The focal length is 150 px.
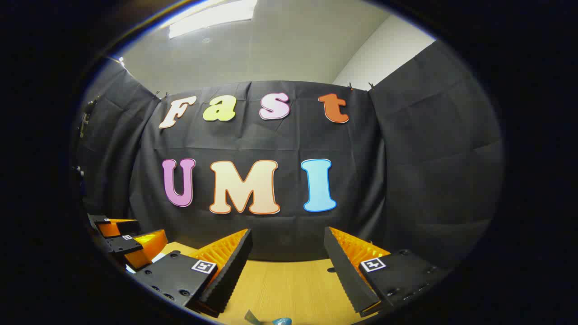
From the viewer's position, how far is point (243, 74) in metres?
1.98

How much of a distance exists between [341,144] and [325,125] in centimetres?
17.4

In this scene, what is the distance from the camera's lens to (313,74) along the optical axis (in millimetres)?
2025

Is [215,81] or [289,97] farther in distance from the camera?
[215,81]

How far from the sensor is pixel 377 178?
0.80m

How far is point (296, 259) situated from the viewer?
2.148 feet

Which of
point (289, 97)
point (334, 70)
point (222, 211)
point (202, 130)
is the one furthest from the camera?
point (334, 70)

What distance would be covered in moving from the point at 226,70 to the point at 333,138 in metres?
2.38

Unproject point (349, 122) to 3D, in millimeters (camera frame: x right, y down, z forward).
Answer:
(417, -346, 889)

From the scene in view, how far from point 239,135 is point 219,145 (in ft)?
0.45

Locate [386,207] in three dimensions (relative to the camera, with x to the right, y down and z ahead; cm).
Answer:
(64.4, 30.7, 76.4)

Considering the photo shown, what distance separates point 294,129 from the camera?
857mm

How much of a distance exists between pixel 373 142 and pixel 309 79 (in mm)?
2074

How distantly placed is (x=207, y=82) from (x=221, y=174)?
8.472ft

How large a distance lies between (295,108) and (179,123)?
2.756ft

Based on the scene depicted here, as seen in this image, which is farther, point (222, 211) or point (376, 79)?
point (376, 79)

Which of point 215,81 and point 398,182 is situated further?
point 215,81

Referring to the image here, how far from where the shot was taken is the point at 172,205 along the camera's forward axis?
2.065 ft

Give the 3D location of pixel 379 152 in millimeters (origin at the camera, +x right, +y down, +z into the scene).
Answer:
(620, -106, 842)

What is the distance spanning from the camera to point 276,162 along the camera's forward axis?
2.615 feet

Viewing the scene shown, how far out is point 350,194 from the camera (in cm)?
76.2

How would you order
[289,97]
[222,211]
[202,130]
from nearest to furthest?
[222,211] → [202,130] → [289,97]

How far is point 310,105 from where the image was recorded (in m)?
0.91
